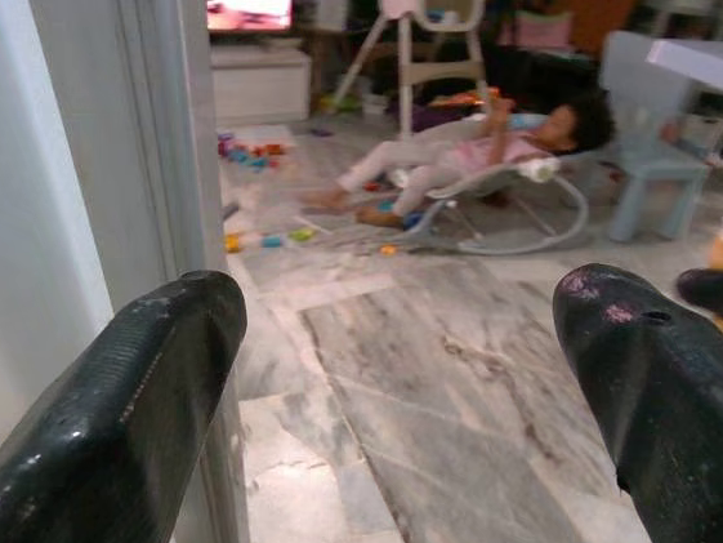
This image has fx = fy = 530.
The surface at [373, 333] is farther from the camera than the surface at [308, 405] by 202 mm.
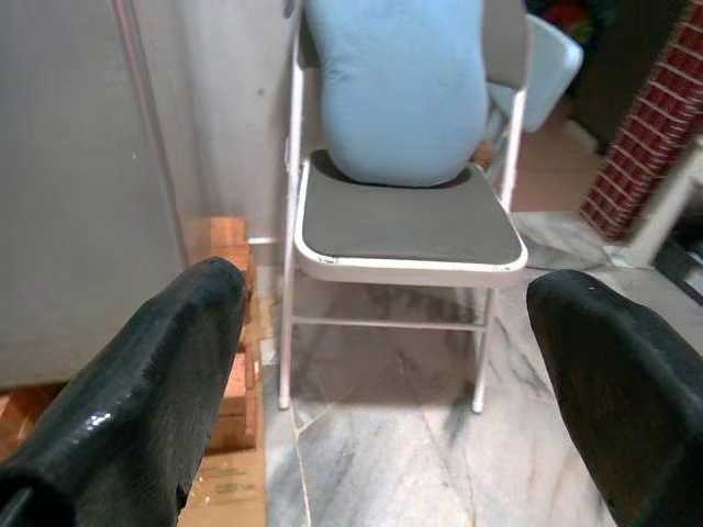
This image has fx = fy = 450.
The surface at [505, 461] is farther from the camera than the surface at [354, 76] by 132 mm.
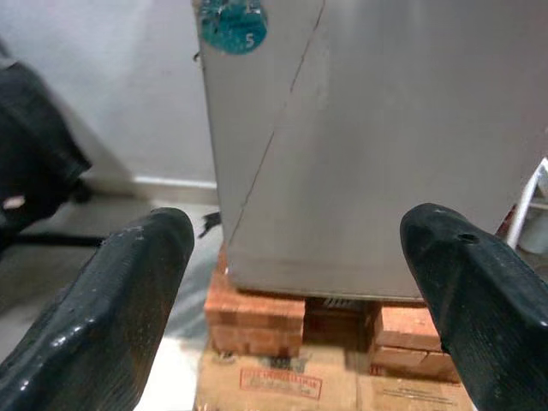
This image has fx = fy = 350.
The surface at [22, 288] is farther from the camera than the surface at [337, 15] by 597 mm.
